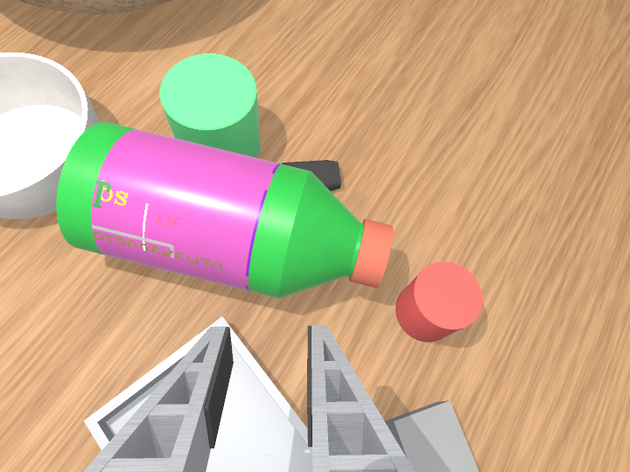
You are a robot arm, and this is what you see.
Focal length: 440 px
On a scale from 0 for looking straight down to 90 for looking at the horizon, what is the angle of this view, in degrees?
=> About 23°.
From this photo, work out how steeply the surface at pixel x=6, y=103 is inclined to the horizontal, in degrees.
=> About 72°.
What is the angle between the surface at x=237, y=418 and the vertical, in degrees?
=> About 90°.
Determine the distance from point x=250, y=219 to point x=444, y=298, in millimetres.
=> About 92 millimetres.
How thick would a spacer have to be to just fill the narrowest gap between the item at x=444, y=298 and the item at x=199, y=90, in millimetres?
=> About 110 millimetres.
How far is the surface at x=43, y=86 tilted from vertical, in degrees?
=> About 10°.
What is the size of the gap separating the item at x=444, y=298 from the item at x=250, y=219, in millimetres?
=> About 15 millimetres.
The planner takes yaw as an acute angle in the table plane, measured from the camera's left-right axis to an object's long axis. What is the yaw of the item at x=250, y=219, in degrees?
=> About 13°.
